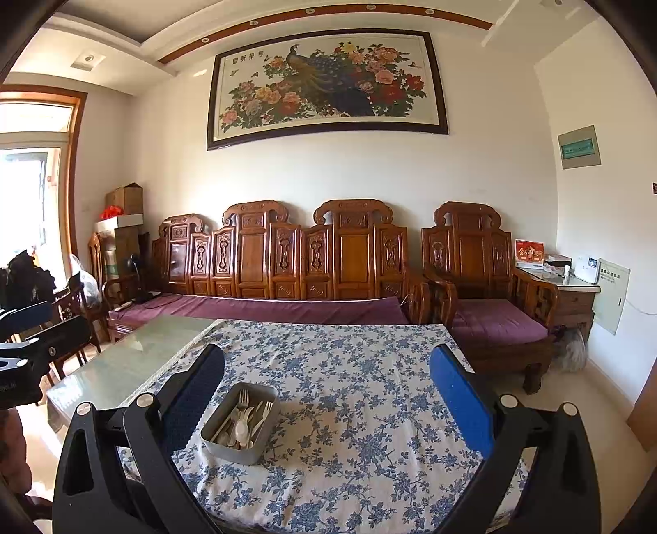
I'm trying to figure out if point [499, 363] or point [246, 128] is closer to the camera. Which?
point [499, 363]
how far past point [130, 327] is point [189, 95], depth-wise
Report lengths in metres. Number only.
0.26
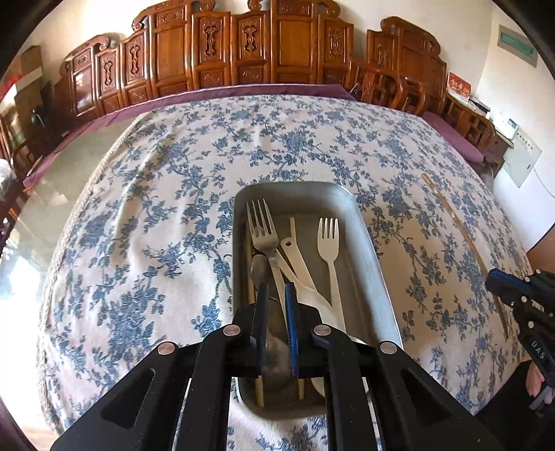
I'm trying to figure out if point [437, 347] or point [213, 356] is closer to the camera. Which?
point [213, 356]
how far past point [341, 341] is point [198, 273], depth-wise
Report lengths in metres. Number only.
0.14
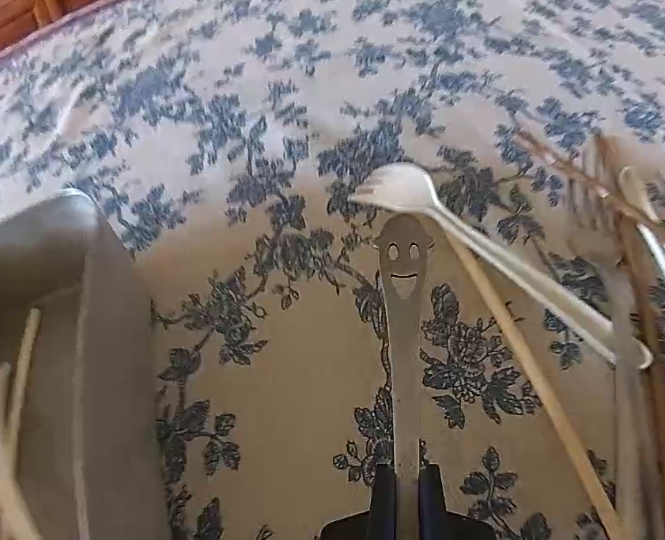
I'm trying to figure out if point [186, 433] or point [656, 470] is closer to the camera. Which?
point [656, 470]
how far past point [579, 473] is point [155, 379], depth-wise
Report lengths in metres. Number only.
0.05
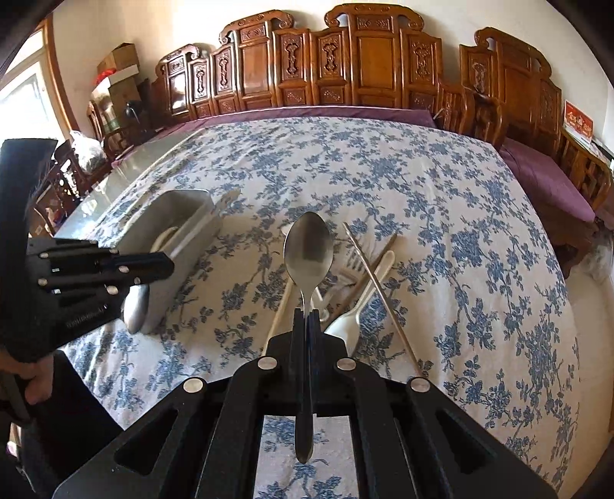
I'm trying to figure out if point [129, 230] or point [462, 402] is closer to the camera. Which?
point [462, 402]
